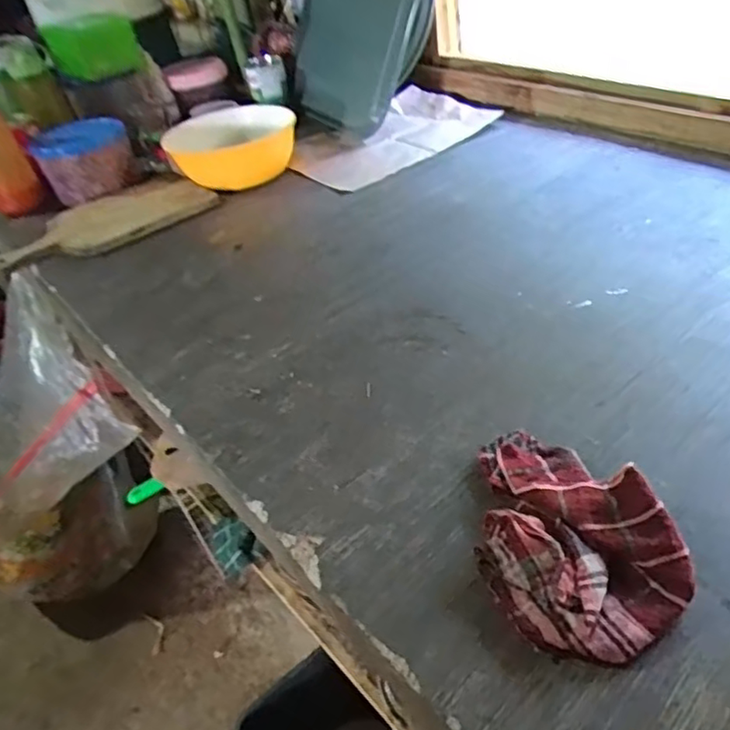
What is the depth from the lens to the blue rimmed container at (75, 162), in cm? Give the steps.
Edge pixels: (40, 170), (130, 140)
Physical span across the line of sight ≈ 14.8 cm
Span in pixels = √((130 - 40)² + (170 - 140)²) = 95 px
Focal length ≈ 620 px
Distance = focal length · physical span / span in pixels = 620 · 14.8 / 95 = 96.6 cm
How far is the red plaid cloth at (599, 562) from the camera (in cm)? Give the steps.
Edge pixels: (570, 449), (570, 658)
Physical span across the line of sight ≈ 14.1 cm
Span in pixels = 658 - 449 = 209 px
Distance = focal length · physical span / span in pixels = 620 · 14.1 / 209 = 41.8 cm
